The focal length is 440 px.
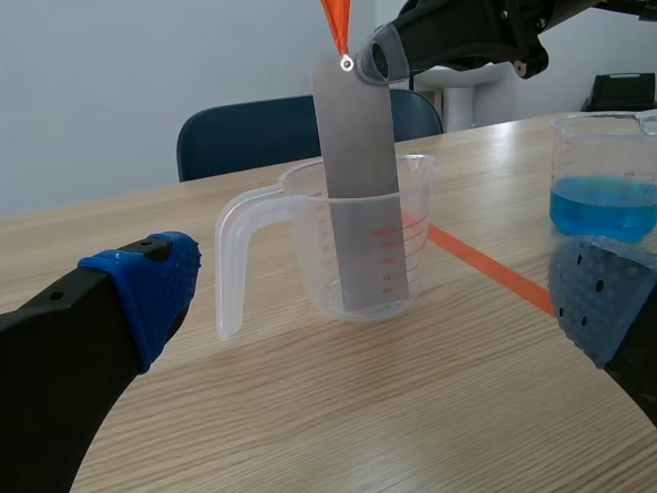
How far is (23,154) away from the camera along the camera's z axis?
1329 mm

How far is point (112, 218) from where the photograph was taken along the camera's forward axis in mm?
493

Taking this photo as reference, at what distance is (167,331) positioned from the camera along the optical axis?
0.329 ft

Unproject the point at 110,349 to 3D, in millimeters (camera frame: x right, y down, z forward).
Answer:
(-41, 19, 81)

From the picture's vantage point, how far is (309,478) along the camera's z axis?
0.174m

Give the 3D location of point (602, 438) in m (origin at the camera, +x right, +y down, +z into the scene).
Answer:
(0.115, 0.081, 0.178)

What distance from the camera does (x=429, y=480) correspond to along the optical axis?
0.168 meters

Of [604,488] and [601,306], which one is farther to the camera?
[604,488]

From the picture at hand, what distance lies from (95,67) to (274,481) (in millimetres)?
1476

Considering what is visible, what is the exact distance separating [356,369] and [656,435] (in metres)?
0.135

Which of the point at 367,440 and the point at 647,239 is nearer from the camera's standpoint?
the point at 367,440

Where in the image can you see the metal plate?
(359,184)

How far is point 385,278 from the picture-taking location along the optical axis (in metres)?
0.246

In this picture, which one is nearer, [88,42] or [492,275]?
[492,275]

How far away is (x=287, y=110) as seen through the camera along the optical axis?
0.732 meters

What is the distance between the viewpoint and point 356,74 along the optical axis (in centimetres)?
23.2

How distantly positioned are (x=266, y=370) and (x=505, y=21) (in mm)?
219

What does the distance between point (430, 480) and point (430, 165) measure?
176 millimetres
